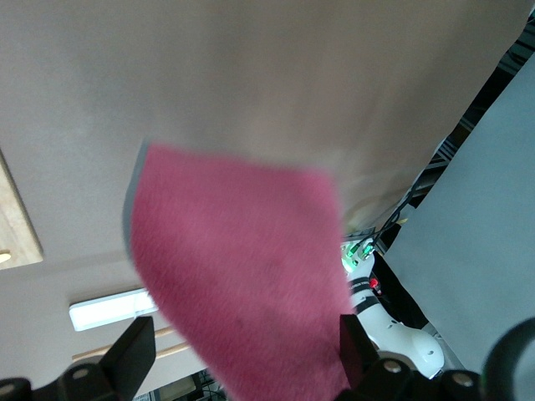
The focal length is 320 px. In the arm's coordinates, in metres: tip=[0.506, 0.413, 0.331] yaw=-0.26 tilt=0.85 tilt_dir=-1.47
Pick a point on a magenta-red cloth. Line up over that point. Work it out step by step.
Magenta-red cloth: at (235, 240)
Going straight down, the gripper lands at: (248, 319)
Offset right in the image: about 0.008 m (as if seen from straight overhead; perspective puts the point's pixel left of the landing spot)
Offset up in the image: about 0.013 m
Image right, in the arm's axes = (cos(yaw), sin(yaw)) = (cos(-0.26), sin(-0.26)) = (0.966, -0.257)
Image up, in the arm's axes = (-sin(yaw), cos(yaw)) = (0.257, 0.966)
Move = offset right * image right + offset up * image up = 0.008 * (0.966, -0.257) + 0.013 * (0.257, 0.966) = (0.011, 0.011) m
Target = tip + move = (0.506, 0.413) + (0.011, 0.011) = (0.517, 0.424) m
Distance to move = sqrt(0.011^2 + 0.011^2) = 0.016 m
Lined up already (within 0.02 m)? 0.016 < 0.02, so yes
